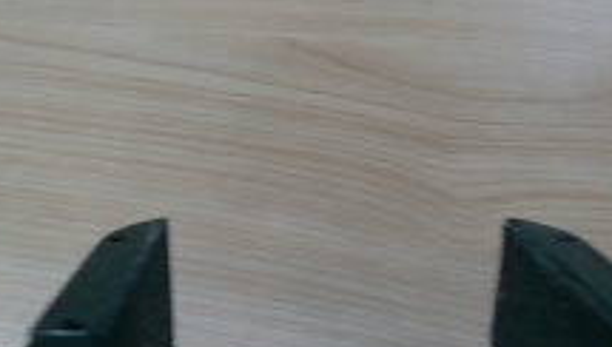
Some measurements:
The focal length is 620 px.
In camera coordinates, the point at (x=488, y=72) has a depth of 172 mm.
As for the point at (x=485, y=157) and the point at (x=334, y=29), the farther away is the point at (x=334, y=29).
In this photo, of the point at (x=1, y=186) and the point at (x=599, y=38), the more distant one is the point at (x=599, y=38).
